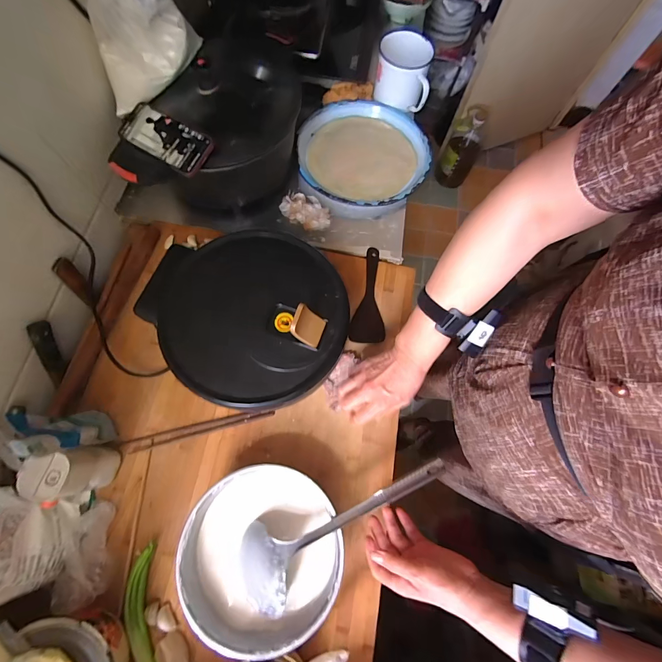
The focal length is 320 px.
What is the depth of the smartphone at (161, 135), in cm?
54.9
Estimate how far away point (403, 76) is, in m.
0.710
